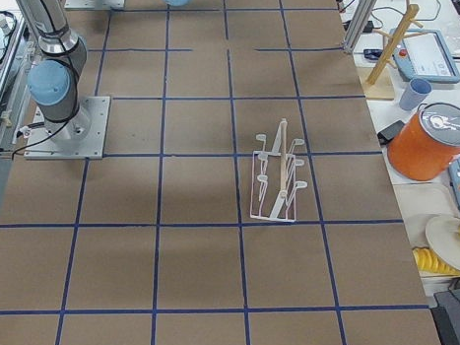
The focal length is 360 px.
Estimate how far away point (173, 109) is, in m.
1.271
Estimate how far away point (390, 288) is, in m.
0.966
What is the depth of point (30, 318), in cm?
93.4
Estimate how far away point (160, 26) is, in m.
1.495
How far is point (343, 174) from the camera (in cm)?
114.1
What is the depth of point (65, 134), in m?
1.164
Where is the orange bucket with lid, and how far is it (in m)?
(439, 133), 1.058 m
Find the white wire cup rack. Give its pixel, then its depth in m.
(274, 188), 1.118 m
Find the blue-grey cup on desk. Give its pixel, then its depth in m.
(418, 90), 1.301 m
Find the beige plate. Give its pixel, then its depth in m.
(444, 236), 1.086 m
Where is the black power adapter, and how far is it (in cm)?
(384, 136), 125.6 cm
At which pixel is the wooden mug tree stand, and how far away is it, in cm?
(379, 84), 140.6 cm
